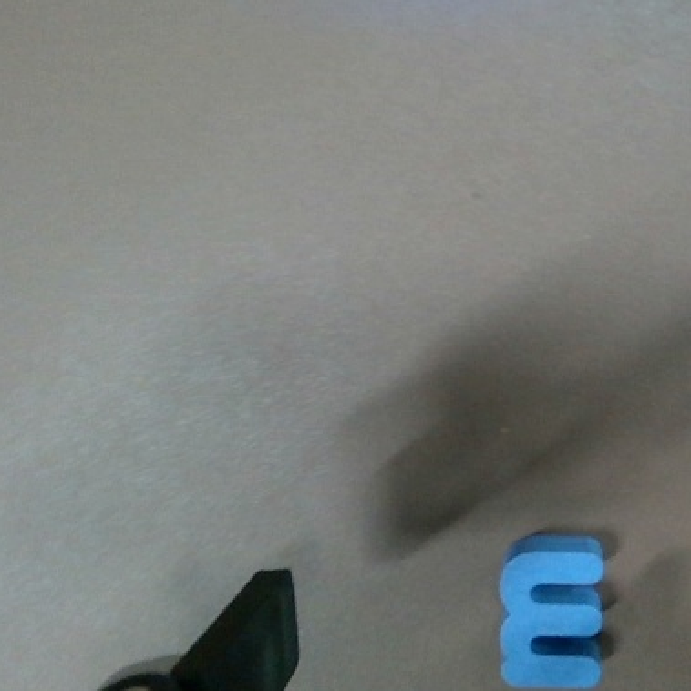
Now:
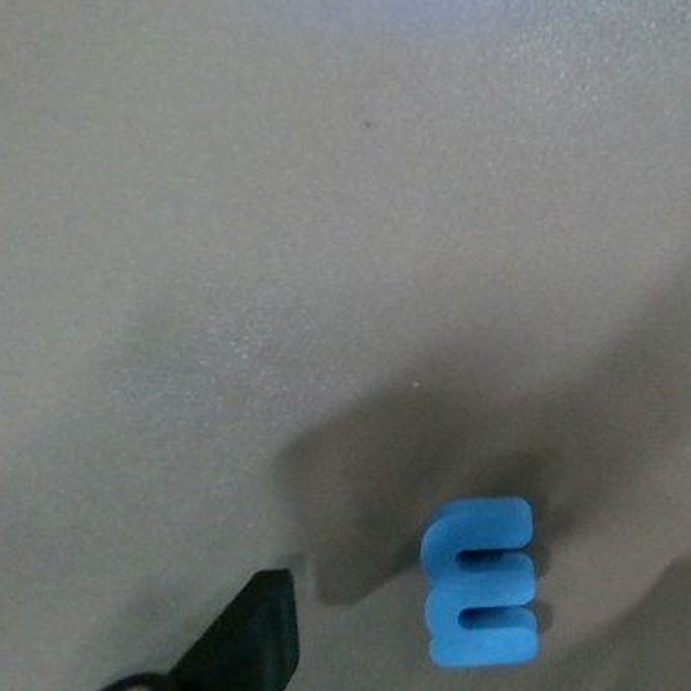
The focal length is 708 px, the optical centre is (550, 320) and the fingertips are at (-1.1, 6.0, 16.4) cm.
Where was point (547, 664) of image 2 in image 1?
[606, 689]
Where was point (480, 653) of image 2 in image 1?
[546, 677]
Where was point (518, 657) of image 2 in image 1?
[581, 683]
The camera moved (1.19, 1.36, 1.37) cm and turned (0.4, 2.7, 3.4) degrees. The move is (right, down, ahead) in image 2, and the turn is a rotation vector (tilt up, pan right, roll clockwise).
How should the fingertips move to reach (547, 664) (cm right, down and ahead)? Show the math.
In image 1: (606, 689)
Lens distortion: small
Without the rotation = (606, 689) rotated by (-0.4, -2.7, -3.4) degrees = (595, 691)
Disparity in x = 595 - 547 = 48 px
Pixels from centre = 595 - 550 = 45 px
Depth = (focal length * move right - pixels from centre * move ahead) / disparity = (708 * 1.19 - 45 * 1.37) / 48 = (842.52 - 61.65) / 48 = 780.87 / 48 = 16.3 cm
Right of the camera = (x - centre x) * depth / focal length = (547 - 550) * 16.3 / 708 = -0.1 cm
Down from the camera = (y - centre y) * depth / focal length = (664 - 320) * 16.3 / 708 = 7.9 cm
From the fingertips = (right, down, depth) - fingertips = (-0.1, 7.9, 16.3) - (-1.1, 6.0, 16.4) = (1.0, 1.9, -0.1) cm
Between the fingers? no
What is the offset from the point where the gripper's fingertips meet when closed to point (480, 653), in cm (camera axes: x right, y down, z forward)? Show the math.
In image 1: (546, 677)
Lens distortion: small
Without the rotation = (546, 677) rotated by (-0.4, -2.7, -3.4) degrees = (534, 684)
Disparity in x = 534 - 480 = 54 px
Pixels from centre = 534 - 550 = -16 px
Depth = (focal length * move right - pixels from centre * move ahead) / disparity = (708 * 1.19 - (-16) * 1.37) / 54 = (842.52 - (-21.92)) / 54 = 864.44 / 54 = 16.0 cm
Right of the camera = (x - centre x) * depth / focal length = (480 - 550) * 16.0 / 708 = -1.6 cm
Down from the camera = (y - centre y) * depth / focal length = (653 - 320) * 16.0 / 708 = 7.5 cm
From the fingertips = (right, down, depth) - fingertips = (-1.6, 7.5, 16.0) - (-1.1, 6.0, 16.4) = (-0.5, 1.5, -0.4) cm
Between the fingers? maybe
